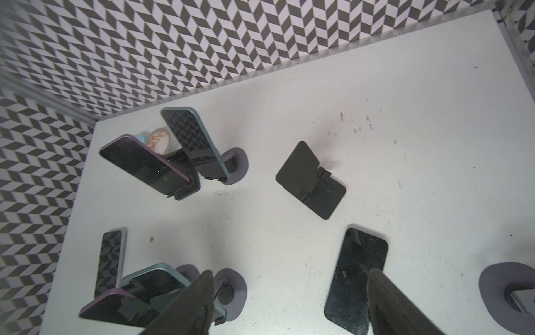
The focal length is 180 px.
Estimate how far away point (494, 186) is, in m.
0.290
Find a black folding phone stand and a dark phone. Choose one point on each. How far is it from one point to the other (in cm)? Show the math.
Black folding phone stand: pixel (309, 183), depth ≈ 31.9 cm
Dark phone: pixel (182, 120), depth ≈ 29.3 cm
Gap in the image plane ≈ 22.5 cm
Depth gap = 31.9 − 29.3 = 2.6 cm
Straight-line distance = √(gap in the image plane² + depth gap²) = √(22.5² + 2.6²) = 22.6 cm
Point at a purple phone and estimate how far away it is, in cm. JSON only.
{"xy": [125, 151], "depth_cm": 32.6}
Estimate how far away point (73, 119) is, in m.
0.593
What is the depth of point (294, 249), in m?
0.351
